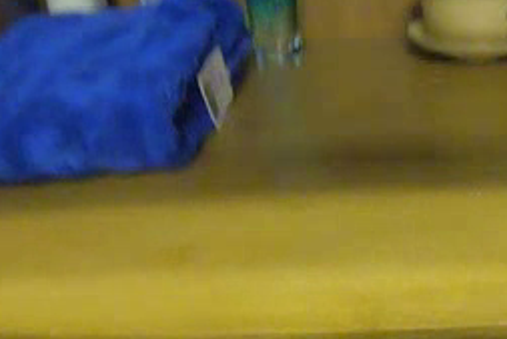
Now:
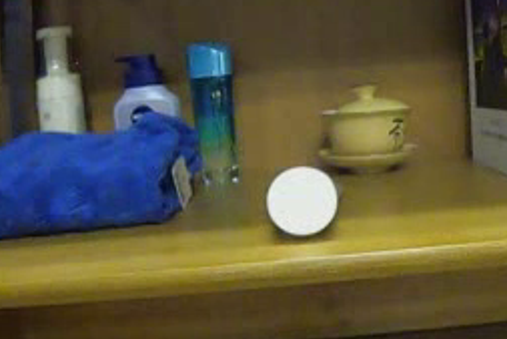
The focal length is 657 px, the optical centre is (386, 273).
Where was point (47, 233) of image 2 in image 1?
[33, 185]
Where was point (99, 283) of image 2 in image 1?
[77, 333]
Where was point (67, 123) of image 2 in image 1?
out of view
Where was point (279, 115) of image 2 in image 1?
out of view
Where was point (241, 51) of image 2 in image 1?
out of view
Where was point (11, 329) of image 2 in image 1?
hidden
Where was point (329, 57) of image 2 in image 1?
out of view
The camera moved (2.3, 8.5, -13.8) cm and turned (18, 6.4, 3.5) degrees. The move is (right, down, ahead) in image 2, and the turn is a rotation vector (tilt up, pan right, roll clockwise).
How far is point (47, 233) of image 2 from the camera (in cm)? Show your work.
In image 1: (33, 185)
Lens distortion: too large to triangulate
Estimated depth ≈ 41.3 cm
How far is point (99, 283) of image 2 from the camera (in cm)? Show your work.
In image 1: (77, 333)
Lens distortion: too large to triangulate
Estimated depth ≈ 31.4 cm
